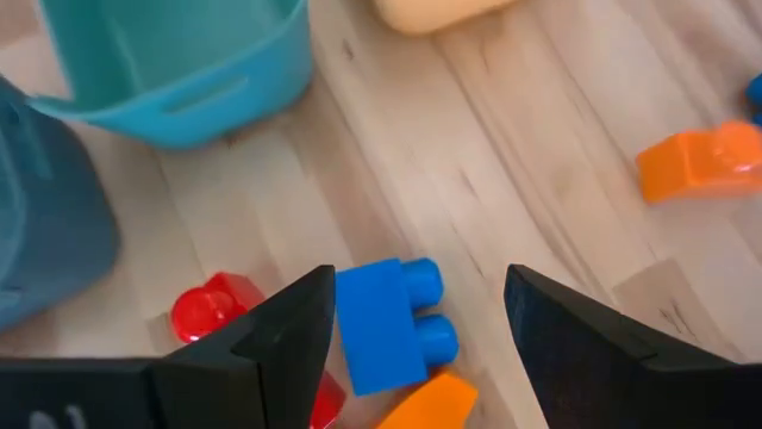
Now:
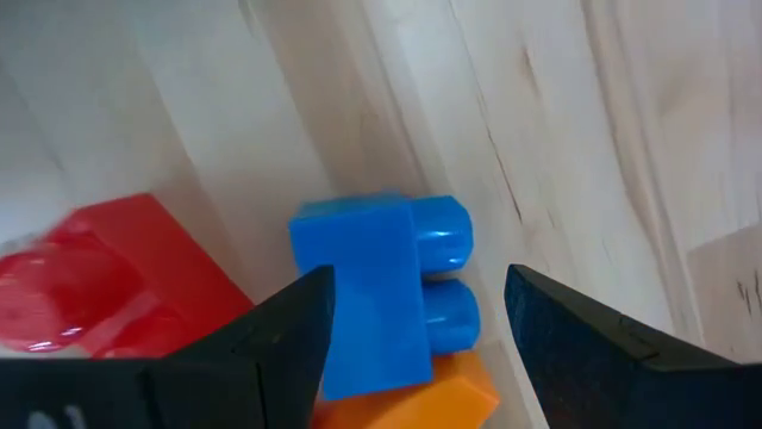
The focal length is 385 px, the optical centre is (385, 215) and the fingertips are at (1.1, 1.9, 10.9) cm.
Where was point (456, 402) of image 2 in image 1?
[445, 392]
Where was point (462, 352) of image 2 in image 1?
[446, 364]
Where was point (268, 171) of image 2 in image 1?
[316, 255]
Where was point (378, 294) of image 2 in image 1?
[383, 321]
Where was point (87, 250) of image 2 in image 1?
[223, 292]
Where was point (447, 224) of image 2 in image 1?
[425, 273]
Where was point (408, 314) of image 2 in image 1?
[405, 334]
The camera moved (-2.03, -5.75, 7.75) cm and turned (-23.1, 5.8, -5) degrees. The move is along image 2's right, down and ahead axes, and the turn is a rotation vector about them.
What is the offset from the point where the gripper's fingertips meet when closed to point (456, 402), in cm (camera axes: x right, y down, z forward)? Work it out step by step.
In image 1: (445, 392)
Lens distortion: small
Without the rotation = (445, 392) rotated by (23.1, -5.8, 5) degrees = (394, 227)
Shift in y = 227 - 402 = -175 px
Pixels from centre = 227 - 215 = 12 px
Depth = (focal length · move down - pixels from centre · move ahead) / shift = (385 · (-5.75) - 12 · 7.75) / (-175) = (-2213.75 - 93) / (-175) = -2306.75 / (-175) = 13.2 cm
Right of the camera = (x - centre x) · depth / focal length = (456 - 385) · 13.2 / 385 = 2.4 cm
Down from the camera = (y - centre y) · depth / focal length = (402 - 215) · 13.2 / 385 = 6.4 cm
From the fingertips = (right, down, depth) - fingertips = (2.4, 6.4, 13.2) - (1.1, 1.9, 10.9) = (1.3, 4.5, 2.3) cm
Between the fingers? no
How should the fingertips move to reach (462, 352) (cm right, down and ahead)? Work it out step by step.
In image 1: (446, 364)
Lens distortion: small
Without the rotation = (446, 364) rotated by (23.1, -5.8, 5) degrees = (398, 204)
Shift in y = 204 - 352 = -148 px
Pixels from centre = 204 - 215 = -11 px
Depth = (focal length · move down - pixels from centre · move ahead) / shift = (385 · (-5.75) - (-11) · 7.75) / (-148) = (-2213.75 - (-85.25)) / (-148) = -2128.5 / (-148) = 14.4 cm
Right of the camera = (x - centre x) · depth / focal length = (462 - 385) · 14.4 / 385 = 2.9 cm
Down from the camera = (y - centre y) · depth / focal length = (352 - 215) · 14.4 / 385 = 5.1 cm
From the fingertips = (right, down, depth) - fingertips = (2.9, 5.1, 14.4) - (1.1, 1.9, 10.9) = (1.8, 3.2, 3.5) cm
Between the fingers? no
